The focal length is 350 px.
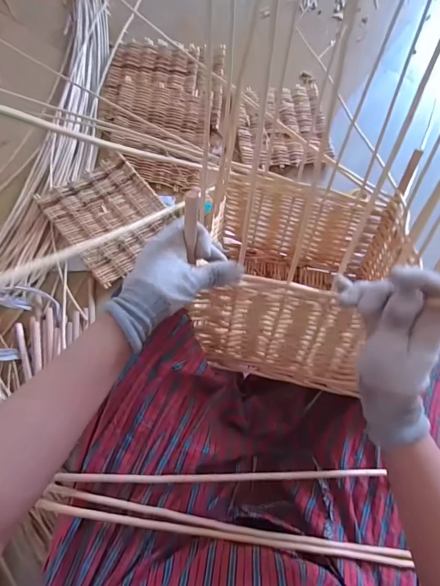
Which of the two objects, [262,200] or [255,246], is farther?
[255,246]

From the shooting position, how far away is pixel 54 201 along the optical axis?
88.4 cm

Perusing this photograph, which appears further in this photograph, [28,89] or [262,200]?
[28,89]

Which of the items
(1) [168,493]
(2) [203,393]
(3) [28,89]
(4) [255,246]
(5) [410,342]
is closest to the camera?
(5) [410,342]

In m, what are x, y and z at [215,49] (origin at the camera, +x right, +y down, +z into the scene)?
(-0.014, -0.746, 1.078)

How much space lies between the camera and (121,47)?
1.028 metres

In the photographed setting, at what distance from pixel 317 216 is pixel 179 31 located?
33.84 inches

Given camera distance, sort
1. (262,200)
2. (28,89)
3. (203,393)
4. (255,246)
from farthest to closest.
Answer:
(28,89)
(255,246)
(262,200)
(203,393)

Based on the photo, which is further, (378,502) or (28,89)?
(28,89)

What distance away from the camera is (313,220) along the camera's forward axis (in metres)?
0.639

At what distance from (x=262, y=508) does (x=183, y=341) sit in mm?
243

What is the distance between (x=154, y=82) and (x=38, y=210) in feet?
1.621

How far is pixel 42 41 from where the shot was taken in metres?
1.040

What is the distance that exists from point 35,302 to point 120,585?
0.647 metres

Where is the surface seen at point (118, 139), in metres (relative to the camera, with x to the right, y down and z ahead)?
(-0.270, -0.407, 0.932)

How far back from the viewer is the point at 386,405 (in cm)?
31.7

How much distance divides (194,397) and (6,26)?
1259mm

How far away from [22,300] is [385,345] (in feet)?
2.645

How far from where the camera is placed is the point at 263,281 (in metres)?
0.408

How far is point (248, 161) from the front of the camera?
37.94 inches

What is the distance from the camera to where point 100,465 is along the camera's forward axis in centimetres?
39.4

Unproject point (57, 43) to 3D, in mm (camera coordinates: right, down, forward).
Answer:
(-483, -742, 1044)

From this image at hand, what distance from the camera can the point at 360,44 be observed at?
3.673 feet
